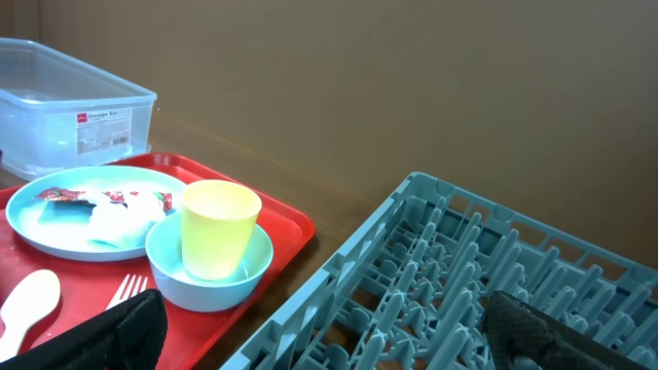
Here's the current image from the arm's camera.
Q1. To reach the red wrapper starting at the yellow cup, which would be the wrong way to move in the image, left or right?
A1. right

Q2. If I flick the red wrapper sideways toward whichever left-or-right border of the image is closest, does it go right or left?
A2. left

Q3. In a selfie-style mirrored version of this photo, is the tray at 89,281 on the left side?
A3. no

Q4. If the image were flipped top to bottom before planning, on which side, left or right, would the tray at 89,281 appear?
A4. left

